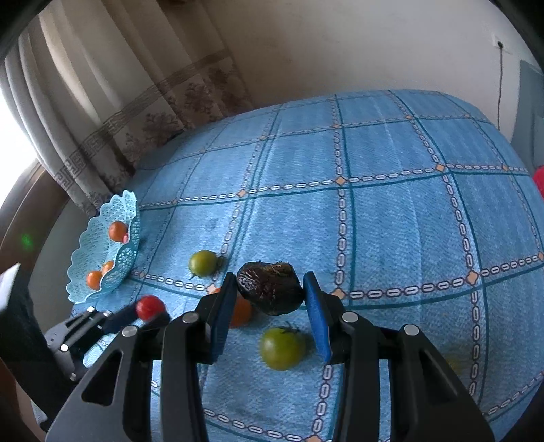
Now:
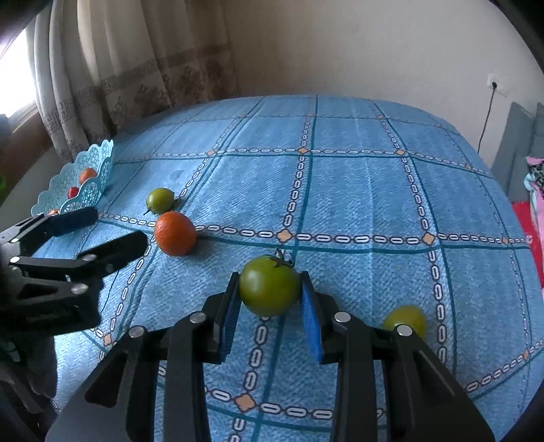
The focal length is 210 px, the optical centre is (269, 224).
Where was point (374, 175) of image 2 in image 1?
[418, 206]
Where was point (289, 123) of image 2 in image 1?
[317, 143]
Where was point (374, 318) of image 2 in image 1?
hidden
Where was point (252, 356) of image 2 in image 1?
[318, 408]
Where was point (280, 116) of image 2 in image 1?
[305, 132]
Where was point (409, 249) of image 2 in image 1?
[454, 292]
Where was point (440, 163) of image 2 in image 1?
[479, 172]
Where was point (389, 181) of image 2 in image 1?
[434, 211]
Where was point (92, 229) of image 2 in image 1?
[137, 292]
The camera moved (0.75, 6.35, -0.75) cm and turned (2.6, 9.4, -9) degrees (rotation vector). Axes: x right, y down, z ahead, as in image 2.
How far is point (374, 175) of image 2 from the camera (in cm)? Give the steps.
Match in image 1: (418, 206)
Lens distortion: too large to triangulate
Estimated depth ≈ 20.0 cm
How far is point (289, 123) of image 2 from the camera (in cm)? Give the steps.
Match in image 1: (317, 143)
Lens distortion: too large to triangulate
Estimated depth ≈ 30.5 cm
